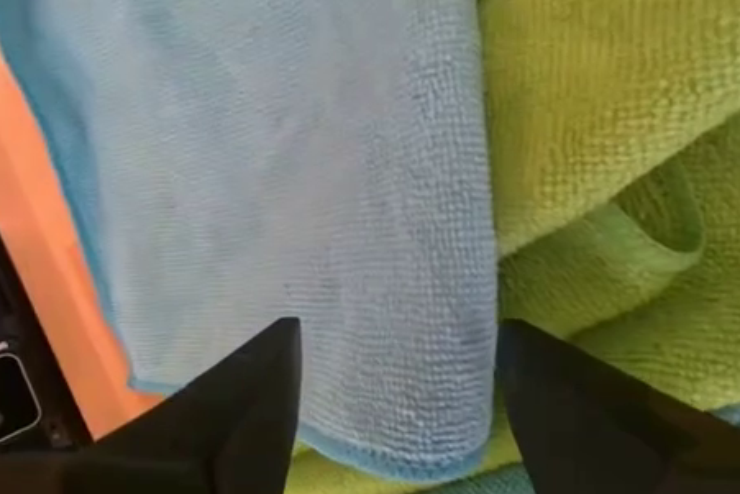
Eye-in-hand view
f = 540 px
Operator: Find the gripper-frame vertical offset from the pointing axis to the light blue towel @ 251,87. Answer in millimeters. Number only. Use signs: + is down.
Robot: -46
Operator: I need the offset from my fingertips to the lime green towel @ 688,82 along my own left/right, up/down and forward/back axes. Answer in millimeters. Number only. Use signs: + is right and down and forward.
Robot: 46, -51, -2
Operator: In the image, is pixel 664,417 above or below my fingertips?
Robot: below
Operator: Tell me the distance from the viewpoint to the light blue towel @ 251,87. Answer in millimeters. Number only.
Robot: 164
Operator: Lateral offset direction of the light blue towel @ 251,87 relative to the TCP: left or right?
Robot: left
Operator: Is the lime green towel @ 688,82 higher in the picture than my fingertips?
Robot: yes
